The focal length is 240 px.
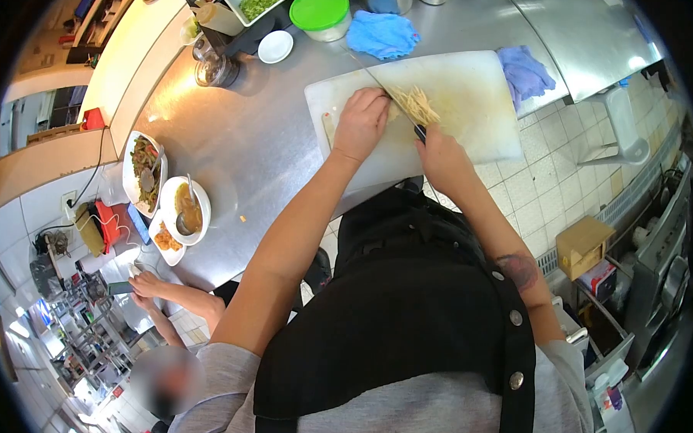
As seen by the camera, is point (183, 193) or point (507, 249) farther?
point (183, 193)

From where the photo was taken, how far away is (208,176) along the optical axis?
1.602 feet

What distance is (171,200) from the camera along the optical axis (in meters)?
0.491

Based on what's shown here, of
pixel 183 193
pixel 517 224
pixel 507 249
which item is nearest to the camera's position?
pixel 507 249

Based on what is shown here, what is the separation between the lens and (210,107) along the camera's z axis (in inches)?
17.15

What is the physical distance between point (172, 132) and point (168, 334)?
0.821 metres

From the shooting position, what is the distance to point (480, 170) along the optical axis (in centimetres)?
111.6

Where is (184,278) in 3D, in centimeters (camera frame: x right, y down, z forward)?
(-52.0, 19.1, 61.0)

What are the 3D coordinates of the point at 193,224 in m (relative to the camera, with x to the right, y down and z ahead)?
(-0.386, 0.014, 0.510)

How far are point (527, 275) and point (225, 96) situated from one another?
0.634 meters

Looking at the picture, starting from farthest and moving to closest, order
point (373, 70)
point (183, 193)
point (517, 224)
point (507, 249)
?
point (517, 224) > point (183, 193) > point (373, 70) > point (507, 249)

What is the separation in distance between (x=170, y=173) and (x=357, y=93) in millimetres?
550

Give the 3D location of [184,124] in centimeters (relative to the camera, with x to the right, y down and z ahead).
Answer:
(-40.0, -23.5, 45.7)

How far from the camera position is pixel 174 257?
548 mm

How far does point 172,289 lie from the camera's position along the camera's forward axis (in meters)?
0.587

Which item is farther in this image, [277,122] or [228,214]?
[228,214]

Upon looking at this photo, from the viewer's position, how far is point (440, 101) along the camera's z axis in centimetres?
34.5

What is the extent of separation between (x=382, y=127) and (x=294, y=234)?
0.721 feet

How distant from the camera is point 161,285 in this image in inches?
22.77

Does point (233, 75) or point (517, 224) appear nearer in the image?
point (233, 75)

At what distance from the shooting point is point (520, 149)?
333 millimetres

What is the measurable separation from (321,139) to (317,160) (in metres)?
0.044

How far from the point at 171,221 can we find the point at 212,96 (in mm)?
329
